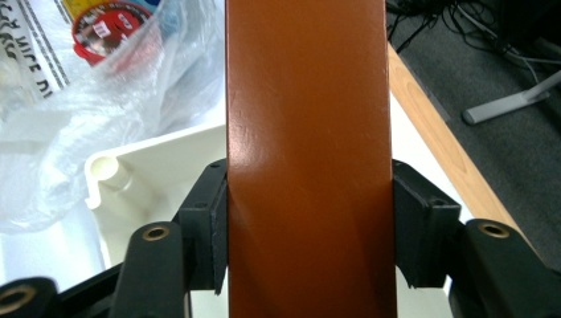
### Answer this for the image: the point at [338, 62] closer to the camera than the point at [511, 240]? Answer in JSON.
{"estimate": false}

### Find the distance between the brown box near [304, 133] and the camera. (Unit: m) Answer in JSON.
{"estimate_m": 0.082}

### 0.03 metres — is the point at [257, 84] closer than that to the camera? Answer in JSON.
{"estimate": false}

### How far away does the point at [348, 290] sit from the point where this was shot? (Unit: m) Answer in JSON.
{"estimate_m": 0.080}

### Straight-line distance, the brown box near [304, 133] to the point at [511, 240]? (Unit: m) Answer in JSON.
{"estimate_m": 0.053}

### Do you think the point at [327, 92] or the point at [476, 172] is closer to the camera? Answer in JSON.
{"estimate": "point at [327, 92]"}

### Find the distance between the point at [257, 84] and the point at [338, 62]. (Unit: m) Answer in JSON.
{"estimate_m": 0.024}

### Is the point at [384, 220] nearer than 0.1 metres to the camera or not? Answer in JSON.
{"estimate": true}

